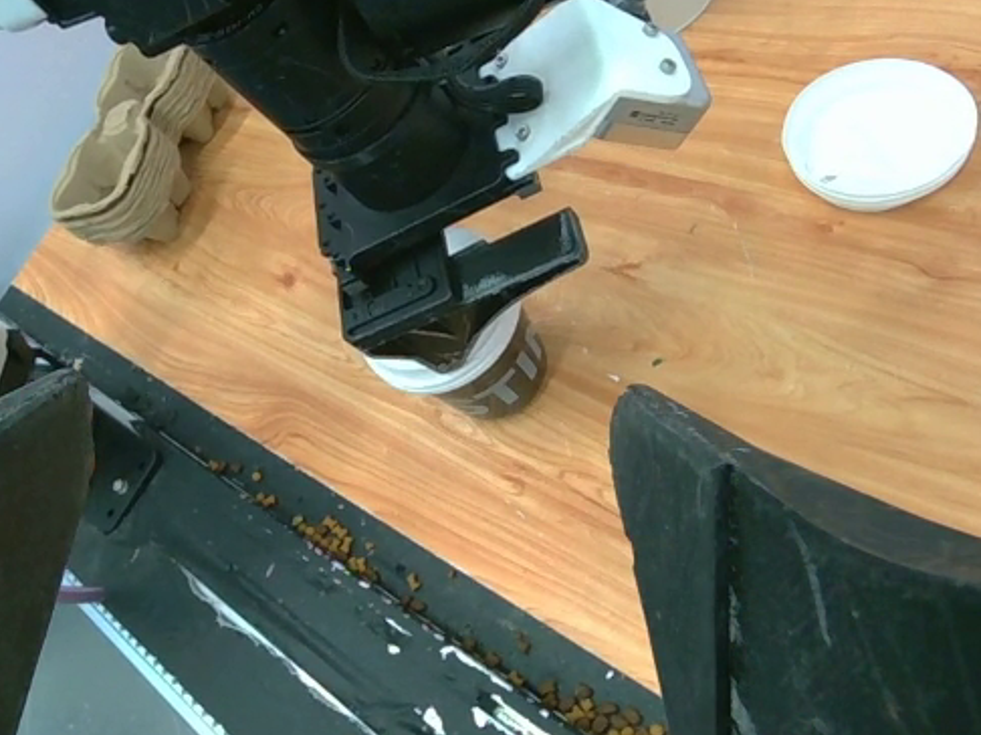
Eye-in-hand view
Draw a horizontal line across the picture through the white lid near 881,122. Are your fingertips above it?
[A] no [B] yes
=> A
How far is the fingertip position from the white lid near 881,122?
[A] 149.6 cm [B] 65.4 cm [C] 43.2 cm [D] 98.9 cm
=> C
